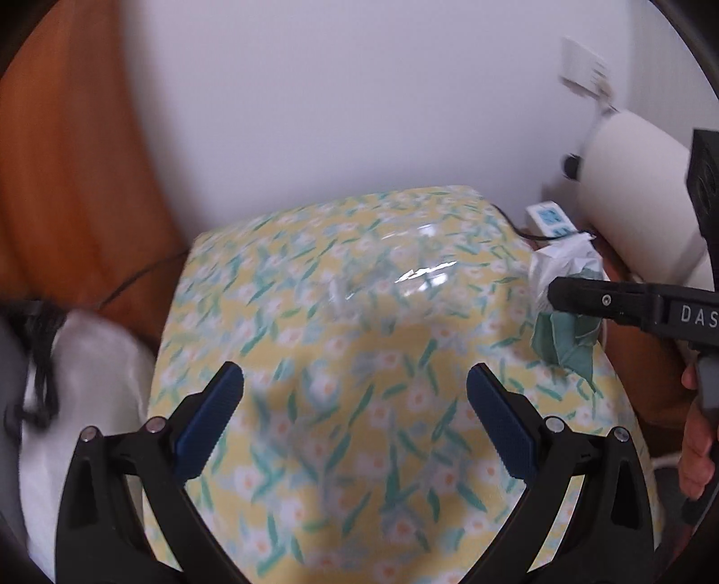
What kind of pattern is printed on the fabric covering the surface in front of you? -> White flowers with green leaves
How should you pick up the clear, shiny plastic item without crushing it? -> Grip it gently by its edges
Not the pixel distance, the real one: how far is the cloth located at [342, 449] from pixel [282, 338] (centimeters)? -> ~9.5 cm.
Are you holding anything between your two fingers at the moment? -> No, my fingers are open with nothing held between them.
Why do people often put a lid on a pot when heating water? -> A lid traps heat, so the water boils sooner.
